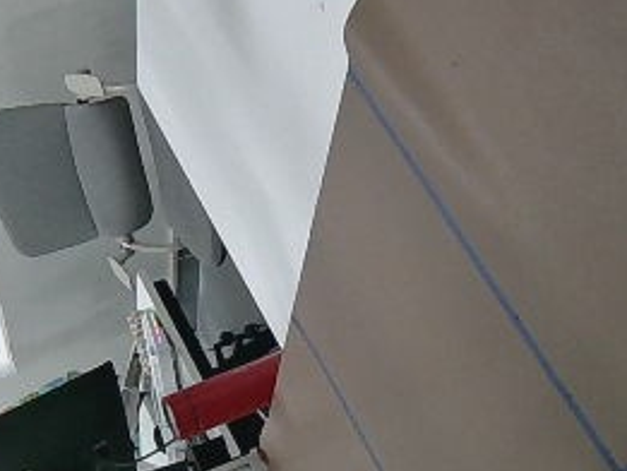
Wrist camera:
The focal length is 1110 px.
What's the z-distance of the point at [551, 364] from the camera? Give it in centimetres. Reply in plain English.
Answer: The point at [551, 364] has a depth from the camera of 78.8cm.
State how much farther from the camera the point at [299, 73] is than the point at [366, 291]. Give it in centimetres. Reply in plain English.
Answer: Seen from the camera, the point at [299, 73] lies further off than the point at [366, 291] by about 25.4cm.
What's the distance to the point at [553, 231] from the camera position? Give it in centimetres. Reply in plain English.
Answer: In this image, the depth of the point at [553, 231] is roughly 73.4cm.
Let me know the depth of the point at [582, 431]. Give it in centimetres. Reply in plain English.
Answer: Looking through the camera, the point at [582, 431] is about 77.8cm away.
